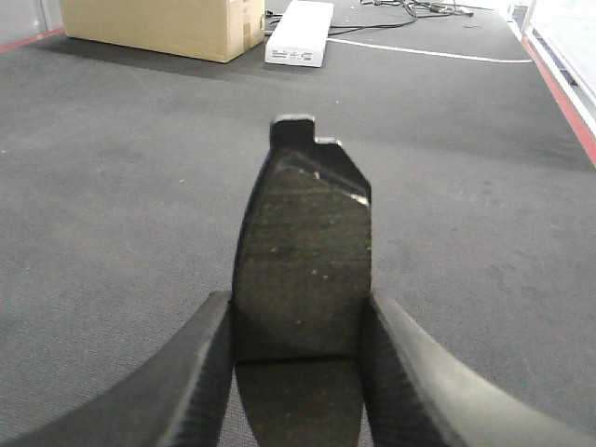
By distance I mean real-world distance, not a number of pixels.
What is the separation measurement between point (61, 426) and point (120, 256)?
1.526ft

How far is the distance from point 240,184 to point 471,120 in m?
0.509

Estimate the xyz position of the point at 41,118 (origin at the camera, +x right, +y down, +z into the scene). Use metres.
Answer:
(-0.435, -0.155, 0.786)

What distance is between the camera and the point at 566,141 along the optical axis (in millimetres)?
845

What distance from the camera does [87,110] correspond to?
0.827m

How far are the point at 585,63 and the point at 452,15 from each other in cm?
82.9

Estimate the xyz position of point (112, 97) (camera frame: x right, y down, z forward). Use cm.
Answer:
(-35.4, -21.6, 88.3)

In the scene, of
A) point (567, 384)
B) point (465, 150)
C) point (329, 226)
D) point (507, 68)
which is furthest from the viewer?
point (507, 68)

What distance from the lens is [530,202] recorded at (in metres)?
0.656

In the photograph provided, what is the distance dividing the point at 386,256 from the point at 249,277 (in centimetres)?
42.5

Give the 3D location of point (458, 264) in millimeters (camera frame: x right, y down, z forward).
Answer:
(185, 63, 529)

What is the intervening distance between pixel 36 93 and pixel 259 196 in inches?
36.30

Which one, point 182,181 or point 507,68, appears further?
point 507,68

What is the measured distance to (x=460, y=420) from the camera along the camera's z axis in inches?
2.68

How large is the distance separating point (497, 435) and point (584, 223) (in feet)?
2.169

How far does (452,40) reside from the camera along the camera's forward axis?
1.421 m

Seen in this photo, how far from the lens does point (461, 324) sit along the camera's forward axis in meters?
0.453

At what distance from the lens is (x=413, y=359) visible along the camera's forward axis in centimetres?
8.8

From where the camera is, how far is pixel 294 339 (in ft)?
0.429

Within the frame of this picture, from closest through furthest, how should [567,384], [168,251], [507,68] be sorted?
[567,384]
[168,251]
[507,68]

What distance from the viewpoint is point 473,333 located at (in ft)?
1.455

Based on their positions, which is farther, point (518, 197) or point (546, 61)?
point (546, 61)
